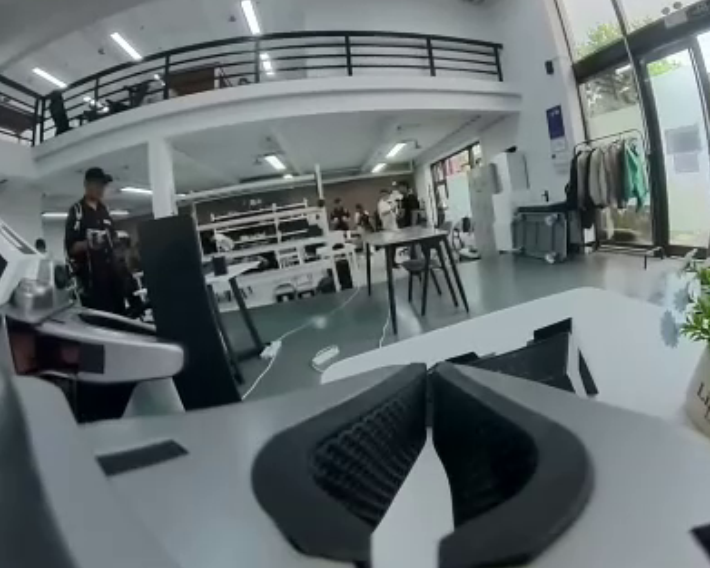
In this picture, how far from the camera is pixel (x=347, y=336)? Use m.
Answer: Roughly 2.34 metres
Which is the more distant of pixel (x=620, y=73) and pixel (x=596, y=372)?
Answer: Pixel (x=620, y=73)
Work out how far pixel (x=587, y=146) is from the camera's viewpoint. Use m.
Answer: Roughly 2.37 metres
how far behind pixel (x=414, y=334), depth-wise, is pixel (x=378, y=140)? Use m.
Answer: Roughly 2.52 metres
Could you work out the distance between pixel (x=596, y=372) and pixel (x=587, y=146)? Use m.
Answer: Roughly 3.81 metres
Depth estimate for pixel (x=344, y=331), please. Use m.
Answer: Roughly 2.46 metres
